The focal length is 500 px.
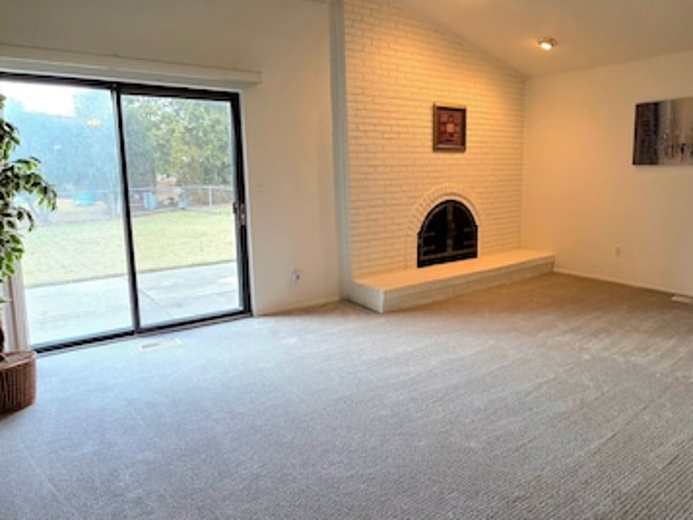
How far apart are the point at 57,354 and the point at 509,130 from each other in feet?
16.1

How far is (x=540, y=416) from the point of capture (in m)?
2.52

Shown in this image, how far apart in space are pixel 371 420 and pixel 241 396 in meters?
0.82

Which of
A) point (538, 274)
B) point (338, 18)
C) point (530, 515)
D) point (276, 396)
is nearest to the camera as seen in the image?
point (530, 515)

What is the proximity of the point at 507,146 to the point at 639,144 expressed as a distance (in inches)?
60.3

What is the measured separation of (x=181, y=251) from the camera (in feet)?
14.4

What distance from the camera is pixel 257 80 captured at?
4.22 metres

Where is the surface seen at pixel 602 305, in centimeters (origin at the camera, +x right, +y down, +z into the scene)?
(237, 42, 433)

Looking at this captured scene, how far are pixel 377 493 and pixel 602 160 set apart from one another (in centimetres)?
451

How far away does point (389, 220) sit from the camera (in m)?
5.04

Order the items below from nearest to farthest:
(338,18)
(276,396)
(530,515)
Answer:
(530,515), (276,396), (338,18)

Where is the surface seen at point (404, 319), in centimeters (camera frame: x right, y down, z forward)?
(53, 50, 428)

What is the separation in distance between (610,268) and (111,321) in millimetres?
4830

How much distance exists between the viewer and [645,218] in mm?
4757

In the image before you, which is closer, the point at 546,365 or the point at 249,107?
the point at 546,365

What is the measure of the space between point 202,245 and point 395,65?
8.13 feet

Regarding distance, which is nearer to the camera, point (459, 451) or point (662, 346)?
point (459, 451)

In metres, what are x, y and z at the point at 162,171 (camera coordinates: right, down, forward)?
(-1.38, -0.70, 4.12)

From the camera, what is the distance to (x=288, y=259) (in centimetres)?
470

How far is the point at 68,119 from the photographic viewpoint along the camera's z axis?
3772mm

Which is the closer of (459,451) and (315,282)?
(459,451)

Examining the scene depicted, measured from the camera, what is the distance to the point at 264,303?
15.2 ft

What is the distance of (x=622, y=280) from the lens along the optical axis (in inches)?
200
